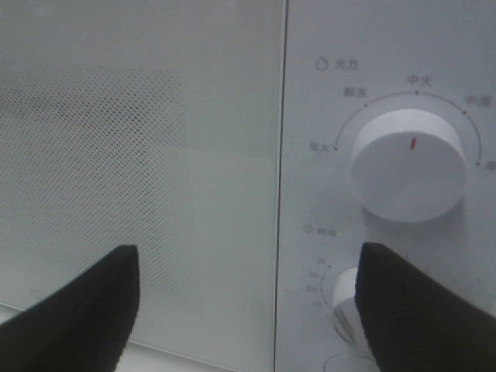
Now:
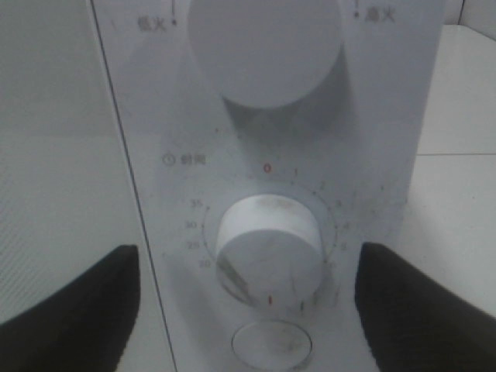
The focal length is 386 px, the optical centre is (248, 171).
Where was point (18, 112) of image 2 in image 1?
[210, 180]
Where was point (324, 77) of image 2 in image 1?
[447, 209]
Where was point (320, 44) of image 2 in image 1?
[448, 189]
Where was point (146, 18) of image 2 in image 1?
[316, 140]
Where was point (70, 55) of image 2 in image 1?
[257, 153]
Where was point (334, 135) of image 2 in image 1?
[444, 236]
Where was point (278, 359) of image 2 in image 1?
out of view
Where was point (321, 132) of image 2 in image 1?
[434, 233]
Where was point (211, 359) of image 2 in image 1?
out of view
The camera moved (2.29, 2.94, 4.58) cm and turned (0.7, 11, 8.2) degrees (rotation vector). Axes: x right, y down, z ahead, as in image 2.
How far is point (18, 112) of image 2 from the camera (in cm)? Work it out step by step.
Match in image 1: (210, 180)
Lens distortion: small
Corrected for the turn = (210, 180) rotated by (-0.7, -11, -8.2) degrees = (135, 196)
Disparity in x = 135 − 18 = 117 px
Pixels from centre = 135 − 248 = -113 px
Depth = (focal length × move right − pixels from centre × move ahead) / disparity = (386 × 2.29 − (-113) × 4.58) / 117 = (883.94 − (-517.54)) / 117 = 1401.48 / 117 = 12.0 cm
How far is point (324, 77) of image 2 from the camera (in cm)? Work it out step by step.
Match in image 1: (447, 209)
Lens distortion: small
Corrected for the turn = (447, 209) rotated by (-0.7, -11, -8.2) degrees = (364, 189)
Disparity in y = 189 − 77 = 112 px
Pixels from centre = 189 − 171 = 18 px
Depth = (focal length × move down − pixels from centre × move ahead) / disparity = (386 × 2.94 − 18 × 4.58) / 112 = (1134.84 − 82.44) / 112 = 1052.4 / 112 = 9.4 cm
